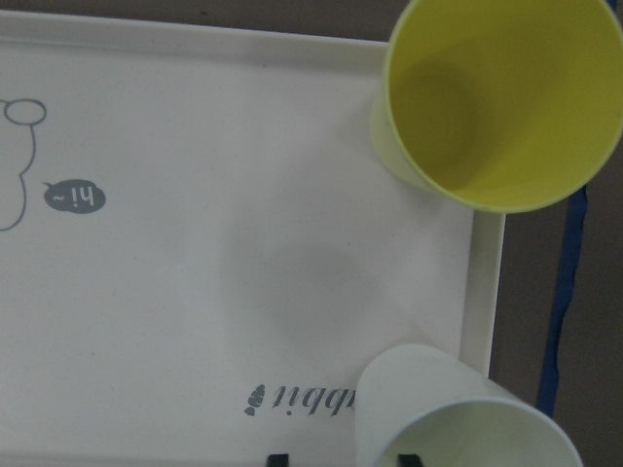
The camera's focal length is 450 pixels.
Q: Camera-to-pixel (349, 423) range? Give it in cm. A rough figure will do.
A: Pixel (349, 423) has a depth from the camera of 23 centimetres.
Q: How far from pixel (361, 261) is pixel (349, 423)? Give it in cm. A rough figure will do.
A: Pixel (361, 261) lies at a distance from pixel (349, 423) of about 8 centimetres.
Q: So how far away from us is pixel (361, 242) in this picture? Give it in cm. A rough figure will do.
A: The camera depth at pixel (361, 242) is 22 centimetres.
